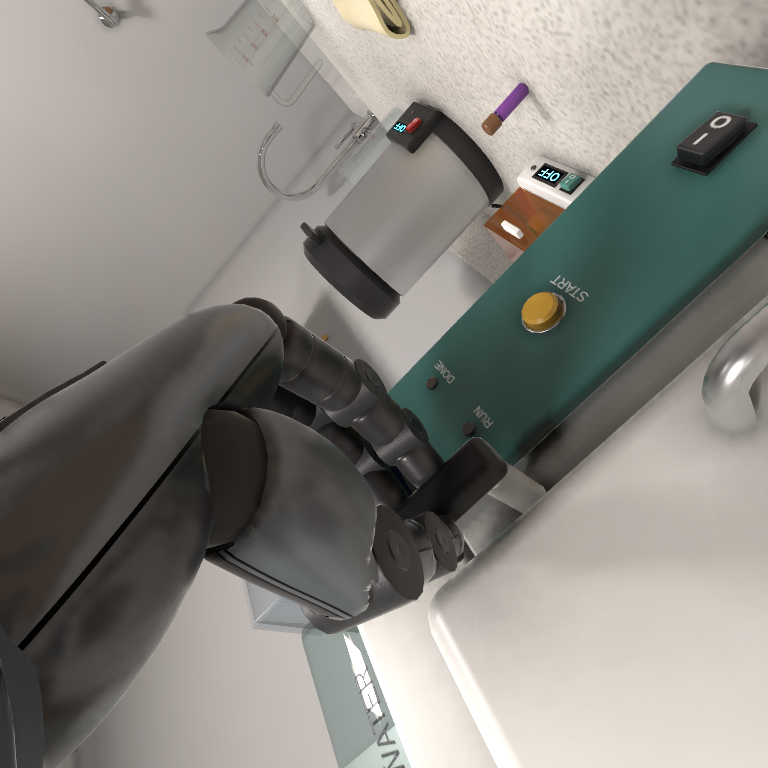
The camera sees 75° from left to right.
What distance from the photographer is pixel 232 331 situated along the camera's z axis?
0.356 ft

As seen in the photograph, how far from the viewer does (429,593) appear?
0.217 metres

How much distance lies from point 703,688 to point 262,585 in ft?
0.360

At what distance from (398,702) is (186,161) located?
1761 mm

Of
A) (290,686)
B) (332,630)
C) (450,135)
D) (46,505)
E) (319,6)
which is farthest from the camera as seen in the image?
(290,686)

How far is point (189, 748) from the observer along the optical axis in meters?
0.955

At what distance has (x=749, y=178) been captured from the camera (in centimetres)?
19.2

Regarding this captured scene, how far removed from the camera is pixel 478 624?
6.37 inches

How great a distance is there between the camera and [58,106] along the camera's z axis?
4.606ft

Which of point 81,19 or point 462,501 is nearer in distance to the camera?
point 462,501

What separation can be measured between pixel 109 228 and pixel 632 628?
187.2 cm

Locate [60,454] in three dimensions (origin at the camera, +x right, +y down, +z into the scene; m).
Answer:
(-0.041, 0.009, 0.063)

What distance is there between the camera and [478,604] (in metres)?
0.165

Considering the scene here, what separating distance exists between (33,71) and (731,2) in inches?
66.88

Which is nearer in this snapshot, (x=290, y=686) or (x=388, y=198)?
(x=388, y=198)

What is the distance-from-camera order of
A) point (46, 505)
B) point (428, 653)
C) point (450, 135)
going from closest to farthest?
1. point (46, 505)
2. point (428, 653)
3. point (450, 135)

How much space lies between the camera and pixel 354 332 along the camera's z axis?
1.180 m

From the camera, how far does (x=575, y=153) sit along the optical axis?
1.609 feet

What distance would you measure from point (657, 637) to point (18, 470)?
0.482 ft

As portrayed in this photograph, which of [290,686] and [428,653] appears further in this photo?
[290,686]

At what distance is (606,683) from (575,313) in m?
0.140

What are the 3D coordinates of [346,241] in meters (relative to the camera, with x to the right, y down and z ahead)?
(-0.057, -0.215, 0.754)

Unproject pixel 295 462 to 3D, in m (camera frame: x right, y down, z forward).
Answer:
(-0.016, 0.014, 0.089)
